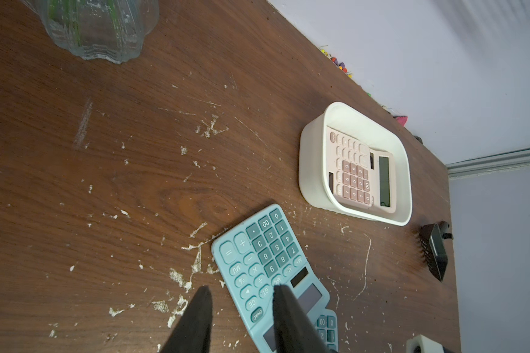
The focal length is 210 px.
Query: sideways + vertical offset from gripper axis to the white storage box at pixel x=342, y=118
Use inches.
Result: right 7.0 inches / up 0.7 inches
Query: from the fingertips, is the teal calculator under 4 inches away
True or false?
Result: false
Query: Along the gripper's pointing direction, how far is the fingertip plane from the white storage box (inches)?
Result: around 11.8 inches
